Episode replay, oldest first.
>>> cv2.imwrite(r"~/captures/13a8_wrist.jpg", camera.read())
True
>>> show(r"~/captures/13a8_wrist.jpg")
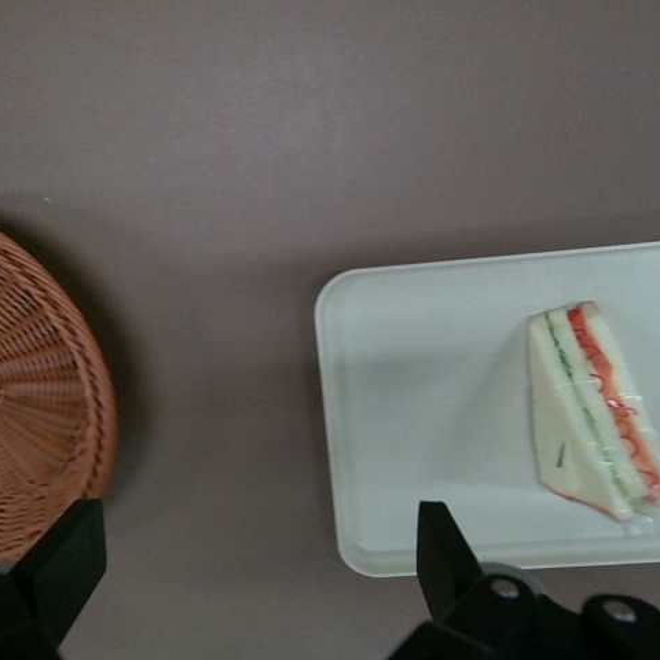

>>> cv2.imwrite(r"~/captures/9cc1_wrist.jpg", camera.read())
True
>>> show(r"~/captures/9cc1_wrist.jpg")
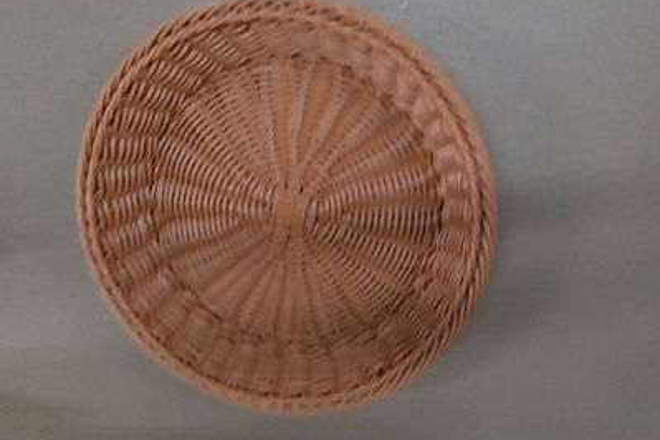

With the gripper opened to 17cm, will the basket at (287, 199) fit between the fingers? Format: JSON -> {"result": false}
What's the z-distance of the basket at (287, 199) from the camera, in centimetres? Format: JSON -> {"result_cm": 48}
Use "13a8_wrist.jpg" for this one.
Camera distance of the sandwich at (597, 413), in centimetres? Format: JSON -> {"result_cm": 35}
